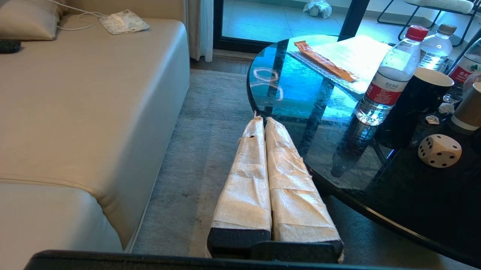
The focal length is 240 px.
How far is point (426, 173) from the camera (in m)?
0.47
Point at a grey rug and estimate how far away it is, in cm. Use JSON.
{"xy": [216, 114], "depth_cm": 125.2}
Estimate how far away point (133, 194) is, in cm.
52.8
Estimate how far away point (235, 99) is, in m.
1.37
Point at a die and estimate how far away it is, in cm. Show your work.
Position in the image: (440, 150)
Opposite edges: (432, 166), (447, 136)
Size in the image = √((447 - 432)² + (166 - 136)²) = 34 px
Real size ≈ 6.6 cm
Depth = focal length × real size / size in the image = 240 × 6.6 / 34 = 46.6 cm
